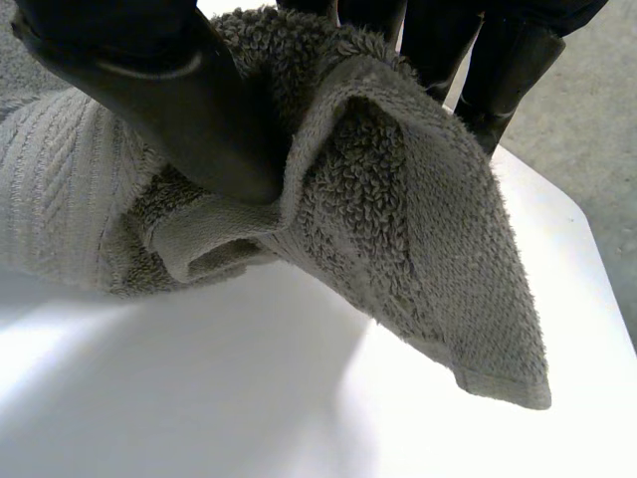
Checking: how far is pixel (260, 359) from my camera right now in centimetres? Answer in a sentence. Pixel (260, 359) sits 16.5 centimeters from the camera.
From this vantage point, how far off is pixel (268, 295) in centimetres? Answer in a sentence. The range from the camera to pixel (268, 295) is 18.9 centimeters.
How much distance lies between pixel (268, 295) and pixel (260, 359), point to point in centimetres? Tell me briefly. Straight-line distance, pixel (268, 295) to pixel (260, 359): 3.4 centimeters.
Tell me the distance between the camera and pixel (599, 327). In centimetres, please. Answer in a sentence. Seen from the camera, pixel (599, 327) lies at a depth of 35.4 centimeters.
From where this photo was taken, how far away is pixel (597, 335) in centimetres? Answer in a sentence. The camera's distance to pixel (597, 335) comes out to 34.2 centimeters.
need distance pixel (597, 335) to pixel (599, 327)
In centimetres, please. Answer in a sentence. The actual distance between pixel (597, 335) and pixel (599, 327) is close to 1.7 centimeters.
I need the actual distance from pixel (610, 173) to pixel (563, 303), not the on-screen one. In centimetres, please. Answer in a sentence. The real-world distance between pixel (610, 173) and pixel (563, 303) is approximately 37.1 centimeters.
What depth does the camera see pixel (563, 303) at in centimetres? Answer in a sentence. From the lens, pixel (563, 303) is about 34.7 centimeters away.
